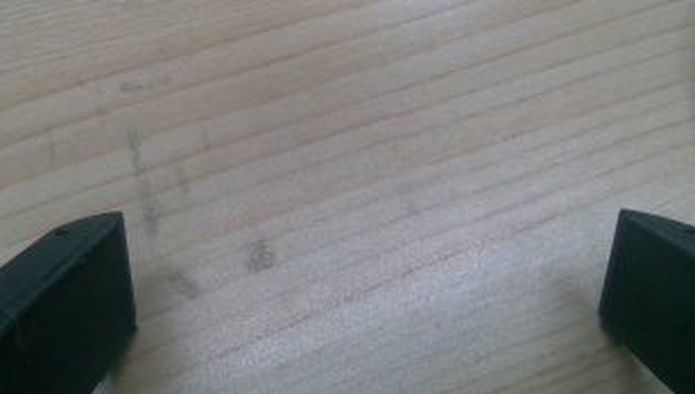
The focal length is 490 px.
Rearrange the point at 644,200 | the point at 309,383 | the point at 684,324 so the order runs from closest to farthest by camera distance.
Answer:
the point at 684,324 < the point at 309,383 < the point at 644,200

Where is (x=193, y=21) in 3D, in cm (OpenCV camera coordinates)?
(-4.2, -4.8, 13.2)

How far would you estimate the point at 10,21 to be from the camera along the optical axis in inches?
5.07

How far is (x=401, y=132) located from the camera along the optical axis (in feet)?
0.39

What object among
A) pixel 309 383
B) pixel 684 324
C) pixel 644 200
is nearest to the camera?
pixel 684 324

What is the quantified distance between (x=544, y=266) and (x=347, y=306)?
0.141ft

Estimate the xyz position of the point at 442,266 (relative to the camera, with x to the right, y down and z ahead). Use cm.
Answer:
(2.0, 1.5, 10.6)

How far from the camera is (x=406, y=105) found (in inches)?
4.87

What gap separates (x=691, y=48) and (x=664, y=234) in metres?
0.09

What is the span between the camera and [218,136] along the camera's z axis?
4.59 inches

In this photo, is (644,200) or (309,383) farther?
(644,200)

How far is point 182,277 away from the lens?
102mm

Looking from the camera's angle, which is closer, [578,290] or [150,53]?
[578,290]

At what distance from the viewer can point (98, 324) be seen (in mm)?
75

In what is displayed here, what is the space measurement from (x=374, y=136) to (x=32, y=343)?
0.270ft

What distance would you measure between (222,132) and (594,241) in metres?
0.09

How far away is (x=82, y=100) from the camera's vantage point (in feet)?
0.39

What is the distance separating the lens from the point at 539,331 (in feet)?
0.33

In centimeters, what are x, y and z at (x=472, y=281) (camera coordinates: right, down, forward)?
(2.6, 1.8, 10.5)

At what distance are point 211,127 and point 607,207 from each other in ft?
0.31

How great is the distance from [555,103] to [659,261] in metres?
0.06

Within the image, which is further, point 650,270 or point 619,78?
point 619,78

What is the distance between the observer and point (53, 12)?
0.13 m
